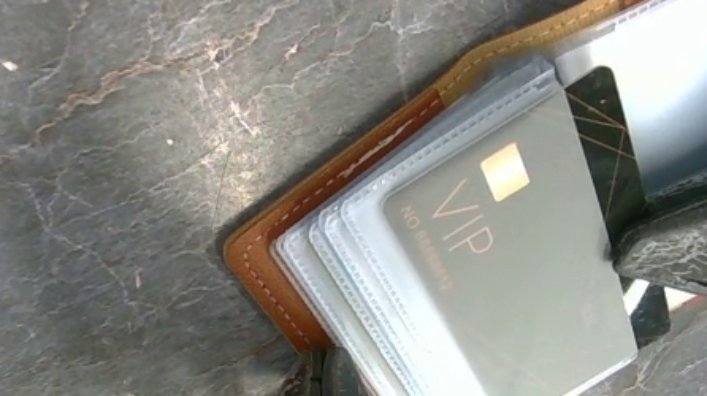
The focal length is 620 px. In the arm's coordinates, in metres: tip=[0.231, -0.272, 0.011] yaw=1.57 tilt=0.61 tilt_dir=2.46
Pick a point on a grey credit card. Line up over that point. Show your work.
Grey credit card: pixel (501, 235)
Going straight down, the gripper lands at: (314, 359)
Offset right in the picture: about 0.038 m
Offset up in the picture: about 0.032 m
Picture right, in the arm's axes = (cos(yaw), sin(yaw)) = (cos(1.57), sin(1.57)) = (0.001, 1.000)
Picture up, in the arm's axes = (-sin(yaw), cos(yaw)) = (-1.000, 0.001)
Move = offset right * picture right + offset up * picture up = 0.038 * (0.001, 1.000) + 0.032 * (-1.000, 0.001) = (-0.032, 0.038) m
New position = tip + move = (0.231, -0.272) + (-0.032, 0.038) = (0.199, -0.234) m
Length of the move = sqrt((-0.032)^2 + 0.038^2) = 0.050 m
Already lined up (within 0.02 m)? 0.050 >= 0.02, so no
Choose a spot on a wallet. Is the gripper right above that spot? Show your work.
Wallet: pixel (666, 26)
Going straight down, the gripper lands at: (314, 359)
Offset right in the picture: about 0.072 m
Offset up in the picture: about 0.075 m
Picture right, in the arm's axes = (cos(yaw), sin(yaw)) = (cos(1.57), sin(1.57)) = (0.001, 1.000)
Picture up, in the arm's axes = (-sin(yaw), cos(yaw)) = (-1.000, 0.001)
Move = offset right * picture right + offset up * picture up = 0.072 * (0.001, 1.000) + 0.075 * (-1.000, 0.001) = (-0.075, 0.072) m
New position = tip + move = (0.231, -0.272) + (-0.075, 0.072) = (0.156, -0.200) m
Length of the move = sqrt((-0.075)^2 + 0.072^2) = 0.104 m
Lined up (within 0.02 m)? 0.104 >= 0.02, so no
